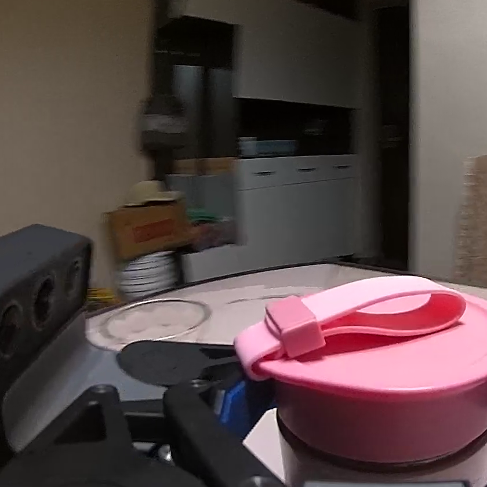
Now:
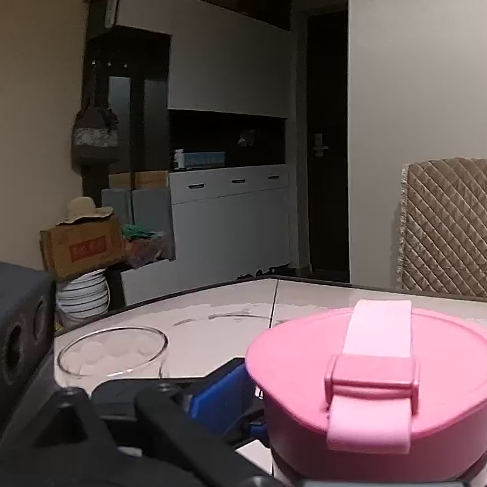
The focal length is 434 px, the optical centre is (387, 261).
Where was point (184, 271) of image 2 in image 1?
[247, 256]
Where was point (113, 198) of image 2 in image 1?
[180, 183]
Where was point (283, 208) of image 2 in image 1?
[351, 198]
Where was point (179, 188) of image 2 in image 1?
[246, 174]
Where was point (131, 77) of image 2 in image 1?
[196, 66]
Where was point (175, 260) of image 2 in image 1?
[241, 244]
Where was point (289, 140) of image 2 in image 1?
[357, 130]
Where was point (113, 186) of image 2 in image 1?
[180, 171]
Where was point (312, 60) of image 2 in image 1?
[381, 51]
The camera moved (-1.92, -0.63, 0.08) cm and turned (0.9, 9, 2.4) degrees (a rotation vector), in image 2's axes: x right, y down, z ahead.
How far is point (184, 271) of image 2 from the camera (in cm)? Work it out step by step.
In image 1: (247, 256)
Lens distortion: too large to triangulate
Estimated depth ≈ 221.3 cm
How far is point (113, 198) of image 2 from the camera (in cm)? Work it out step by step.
In image 1: (180, 183)
Lens distortion: too large to triangulate
Estimated depth ≈ 215.4 cm
